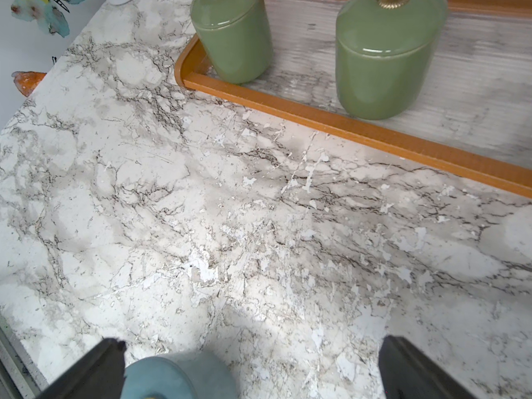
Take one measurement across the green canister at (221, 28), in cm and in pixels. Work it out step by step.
Real span ~ 7.1 cm
Opposite edges: (197, 34), (267, 18)
Span in the image = sqrt((267 - 197)**2 + (34 - 18)**2) = 72 px
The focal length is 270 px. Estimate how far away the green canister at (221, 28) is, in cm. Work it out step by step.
Distance = focal length * real span / span in the image = 270 * 7.1 / 72 = 26.6 cm
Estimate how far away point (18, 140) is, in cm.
45.0
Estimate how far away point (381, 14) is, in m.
0.192
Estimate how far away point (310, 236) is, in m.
0.252
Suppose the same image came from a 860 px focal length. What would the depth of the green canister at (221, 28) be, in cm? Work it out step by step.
Distance = focal length * real span / span in the image = 860 * 7.1 / 72 = 84.8 cm
